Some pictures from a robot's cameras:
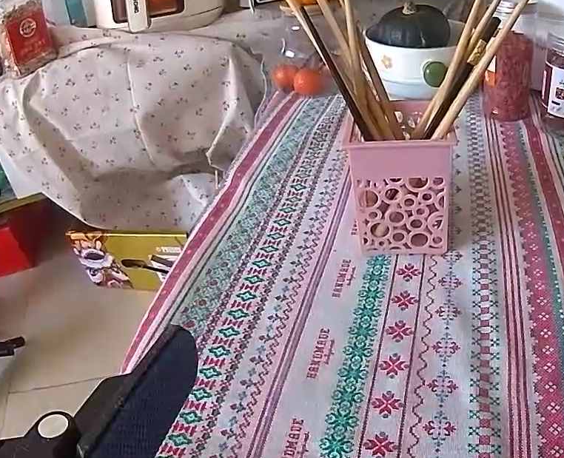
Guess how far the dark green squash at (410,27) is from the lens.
0.539 metres
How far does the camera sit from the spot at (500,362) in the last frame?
0.258 metres
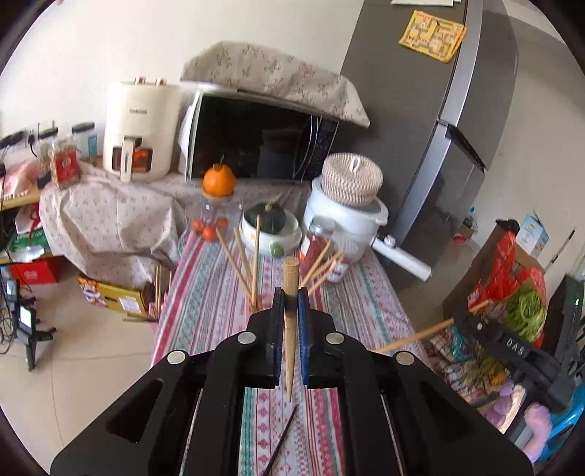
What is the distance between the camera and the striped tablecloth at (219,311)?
0.435 metres
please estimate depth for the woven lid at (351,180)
0.531 metres
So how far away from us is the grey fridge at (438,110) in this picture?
0.539 metres
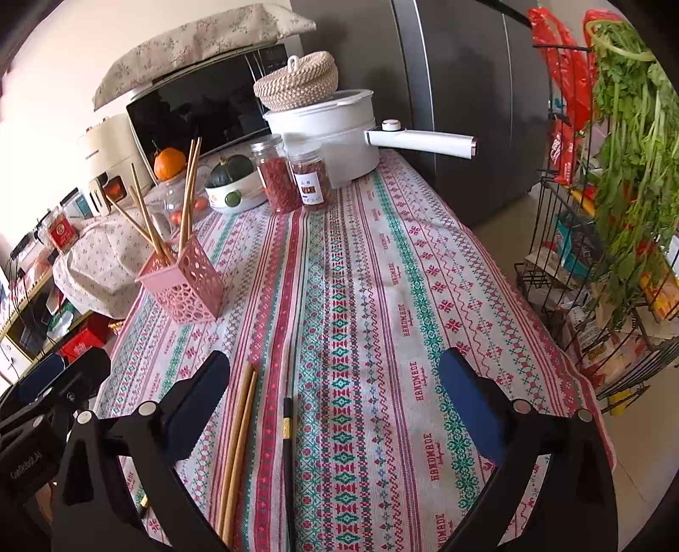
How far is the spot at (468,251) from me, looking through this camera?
0.320 metres
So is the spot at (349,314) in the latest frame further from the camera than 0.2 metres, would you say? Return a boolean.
True
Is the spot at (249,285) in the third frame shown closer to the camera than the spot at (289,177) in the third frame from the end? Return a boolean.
True
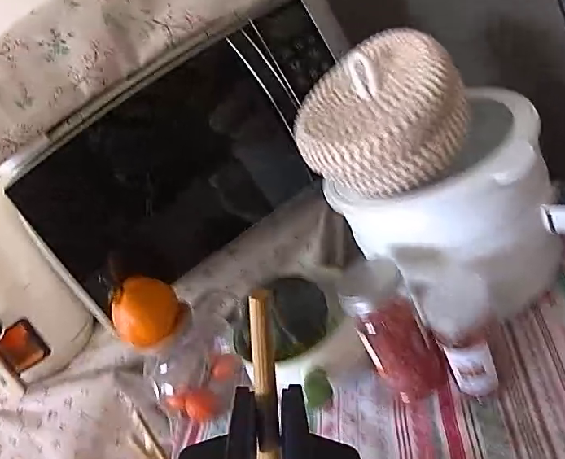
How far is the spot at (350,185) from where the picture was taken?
0.467 metres
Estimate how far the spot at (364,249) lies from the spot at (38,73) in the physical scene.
0.428 metres
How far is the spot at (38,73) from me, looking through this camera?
0.526 metres
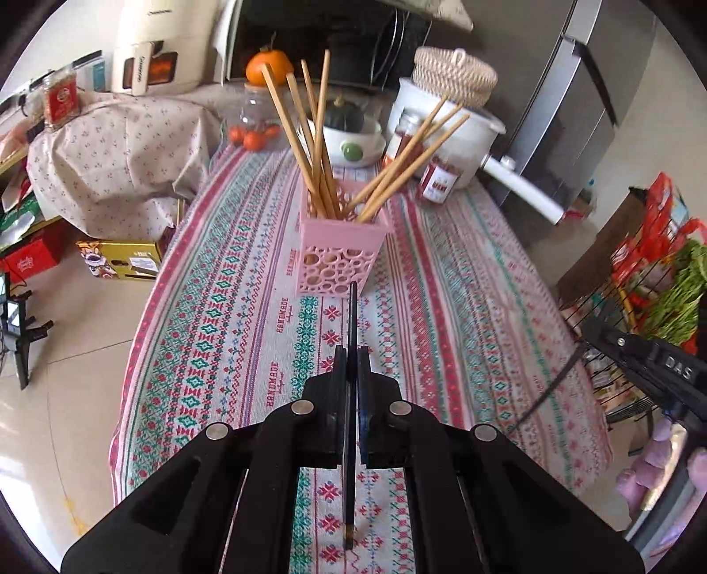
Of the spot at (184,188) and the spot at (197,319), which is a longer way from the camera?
The spot at (184,188)
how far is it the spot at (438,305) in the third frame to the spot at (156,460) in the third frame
0.285 metres
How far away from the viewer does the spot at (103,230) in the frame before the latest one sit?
0.628 metres
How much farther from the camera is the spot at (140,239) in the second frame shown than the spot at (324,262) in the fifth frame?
0.346 metres
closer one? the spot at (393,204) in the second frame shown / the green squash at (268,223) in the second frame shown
The green squash at (268,223) in the second frame shown
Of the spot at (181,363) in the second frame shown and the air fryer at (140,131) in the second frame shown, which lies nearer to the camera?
The spot at (181,363) in the second frame shown
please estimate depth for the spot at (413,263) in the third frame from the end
0.330 metres
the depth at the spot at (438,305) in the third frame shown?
0.277 metres
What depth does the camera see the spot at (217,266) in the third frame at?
0.424 metres
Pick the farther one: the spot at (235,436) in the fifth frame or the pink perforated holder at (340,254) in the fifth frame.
The pink perforated holder at (340,254) in the fifth frame
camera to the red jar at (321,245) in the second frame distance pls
0.560 metres
